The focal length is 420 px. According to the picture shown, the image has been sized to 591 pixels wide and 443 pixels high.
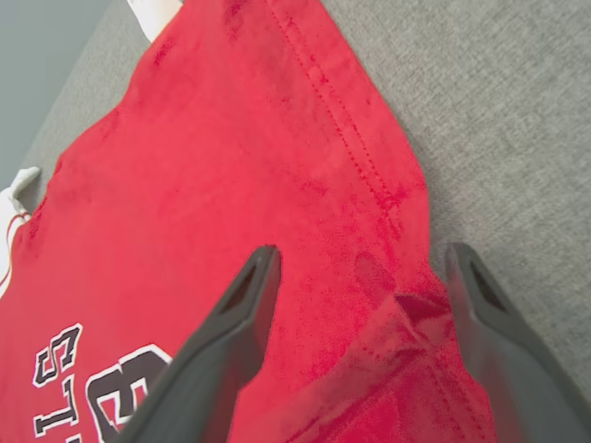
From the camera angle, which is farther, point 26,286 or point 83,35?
point 83,35

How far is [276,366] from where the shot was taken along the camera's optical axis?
6.02 inches

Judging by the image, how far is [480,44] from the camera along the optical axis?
0.384ft

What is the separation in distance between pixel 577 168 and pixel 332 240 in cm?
7.4

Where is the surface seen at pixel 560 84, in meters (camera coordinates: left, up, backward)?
(-0.069, 0.036, -0.102)

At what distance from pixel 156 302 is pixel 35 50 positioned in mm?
646

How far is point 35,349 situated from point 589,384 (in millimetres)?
314

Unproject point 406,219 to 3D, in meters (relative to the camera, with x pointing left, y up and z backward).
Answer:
(-0.033, 0.001, -0.122)

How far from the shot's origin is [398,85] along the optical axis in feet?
0.438

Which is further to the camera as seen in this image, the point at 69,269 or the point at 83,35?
the point at 83,35

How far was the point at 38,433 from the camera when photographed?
0.922 feet

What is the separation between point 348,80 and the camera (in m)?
0.141

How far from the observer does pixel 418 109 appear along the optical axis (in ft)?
0.420

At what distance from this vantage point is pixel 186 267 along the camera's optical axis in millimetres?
188

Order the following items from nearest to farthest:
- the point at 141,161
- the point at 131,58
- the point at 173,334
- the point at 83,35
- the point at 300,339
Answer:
the point at 300,339 < the point at 173,334 < the point at 141,161 < the point at 131,58 < the point at 83,35

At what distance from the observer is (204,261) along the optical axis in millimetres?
180

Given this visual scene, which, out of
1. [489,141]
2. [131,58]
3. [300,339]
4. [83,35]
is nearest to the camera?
[489,141]

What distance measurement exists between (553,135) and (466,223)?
3.2 cm

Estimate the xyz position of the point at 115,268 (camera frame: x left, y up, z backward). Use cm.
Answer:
(9.3, -2.4, -23.1)

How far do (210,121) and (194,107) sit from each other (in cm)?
1.5

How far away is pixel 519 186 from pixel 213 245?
0.118 meters

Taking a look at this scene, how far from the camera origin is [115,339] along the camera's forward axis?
22.4 centimetres

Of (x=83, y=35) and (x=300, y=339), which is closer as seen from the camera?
(x=300, y=339)
